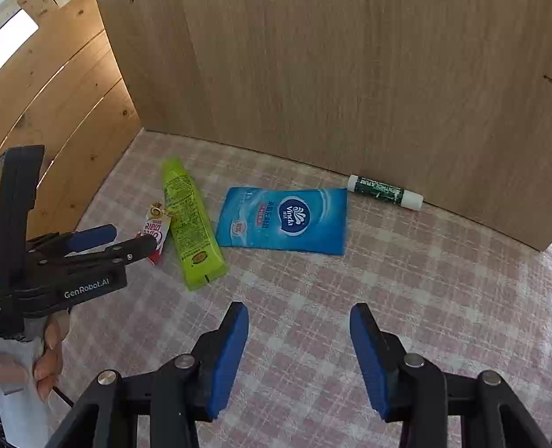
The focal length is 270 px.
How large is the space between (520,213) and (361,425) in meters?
0.22

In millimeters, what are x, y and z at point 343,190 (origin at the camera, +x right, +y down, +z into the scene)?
(64, -32, 255)

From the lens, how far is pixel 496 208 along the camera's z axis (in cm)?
18.1

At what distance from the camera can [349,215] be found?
0.798 feet

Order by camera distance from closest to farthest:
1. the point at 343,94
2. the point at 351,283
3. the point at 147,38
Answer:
the point at 343,94, the point at 351,283, the point at 147,38

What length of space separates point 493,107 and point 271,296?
0.750 feet

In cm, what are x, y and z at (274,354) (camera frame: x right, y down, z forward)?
(-0.3, 10.6, 20.5)

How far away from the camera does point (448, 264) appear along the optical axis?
0.653 ft

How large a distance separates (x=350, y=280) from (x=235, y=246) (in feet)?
0.36

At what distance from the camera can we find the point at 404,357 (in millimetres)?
73

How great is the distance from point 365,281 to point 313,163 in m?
0.13

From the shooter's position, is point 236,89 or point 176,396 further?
point 236,89

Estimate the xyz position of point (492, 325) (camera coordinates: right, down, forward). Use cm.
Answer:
(18.0, 8.4, 16.5)

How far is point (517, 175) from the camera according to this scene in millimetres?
148

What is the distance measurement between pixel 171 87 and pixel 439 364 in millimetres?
403

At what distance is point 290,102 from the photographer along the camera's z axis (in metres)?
0.23

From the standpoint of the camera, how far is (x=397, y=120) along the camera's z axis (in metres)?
0.19

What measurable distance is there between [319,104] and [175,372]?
217 millimetres

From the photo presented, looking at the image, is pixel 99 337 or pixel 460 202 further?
pixel 99 337

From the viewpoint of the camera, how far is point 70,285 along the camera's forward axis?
0.445ft

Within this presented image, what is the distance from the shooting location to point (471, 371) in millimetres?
154

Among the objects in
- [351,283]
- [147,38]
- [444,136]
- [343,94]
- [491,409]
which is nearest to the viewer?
[491,409]

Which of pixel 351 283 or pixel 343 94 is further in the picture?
pixel 351 283
